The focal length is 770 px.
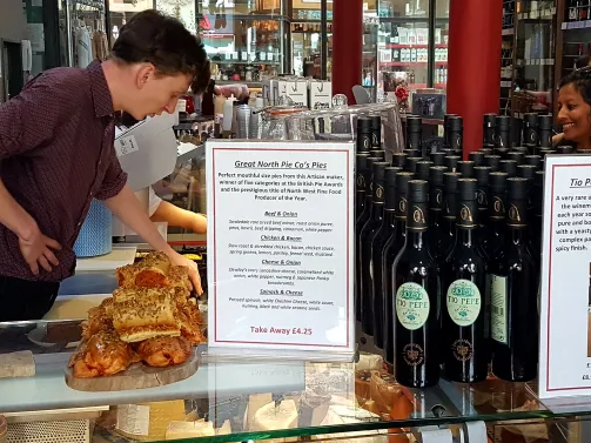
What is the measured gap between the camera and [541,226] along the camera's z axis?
1134 mm

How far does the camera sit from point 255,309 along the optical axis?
124 centimetres

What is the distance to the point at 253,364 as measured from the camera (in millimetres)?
1242

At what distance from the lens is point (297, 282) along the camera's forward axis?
121 centimetres

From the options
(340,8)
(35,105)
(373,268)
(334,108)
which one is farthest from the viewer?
(340,8)

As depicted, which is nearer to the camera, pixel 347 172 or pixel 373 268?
pixel 347 172

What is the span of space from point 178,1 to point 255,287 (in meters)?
10.0

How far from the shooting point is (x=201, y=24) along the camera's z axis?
35.2ft

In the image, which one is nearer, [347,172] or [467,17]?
[347,172]

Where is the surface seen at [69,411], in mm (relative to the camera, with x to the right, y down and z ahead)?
(-314, 263, 1132)

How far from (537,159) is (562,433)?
0.44m

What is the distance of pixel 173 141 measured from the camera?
301 cm

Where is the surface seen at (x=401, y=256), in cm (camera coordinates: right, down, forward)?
(16, 5, 119)

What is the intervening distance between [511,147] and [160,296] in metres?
0.87

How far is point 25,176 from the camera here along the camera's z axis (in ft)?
7.65

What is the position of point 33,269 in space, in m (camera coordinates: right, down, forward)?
(-0.77, 0.14, 2.34)

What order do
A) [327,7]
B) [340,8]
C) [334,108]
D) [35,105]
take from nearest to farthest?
[35,105] < [334,108] < [340,8] < [327,7]

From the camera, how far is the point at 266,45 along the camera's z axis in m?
11.0

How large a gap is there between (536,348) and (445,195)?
10.6 inches

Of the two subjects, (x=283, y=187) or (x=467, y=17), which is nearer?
(x=283, y=187)

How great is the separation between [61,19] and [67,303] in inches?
241

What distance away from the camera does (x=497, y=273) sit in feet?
3.80

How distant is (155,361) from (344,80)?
5310 mm
